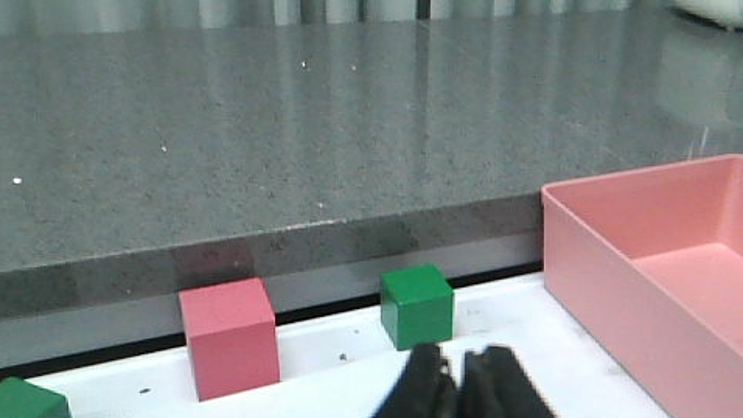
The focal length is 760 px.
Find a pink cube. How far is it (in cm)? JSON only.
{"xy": [229, 322], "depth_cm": 54.3}
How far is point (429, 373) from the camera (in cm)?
11.0
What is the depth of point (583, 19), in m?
1.27
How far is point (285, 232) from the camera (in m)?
0.60
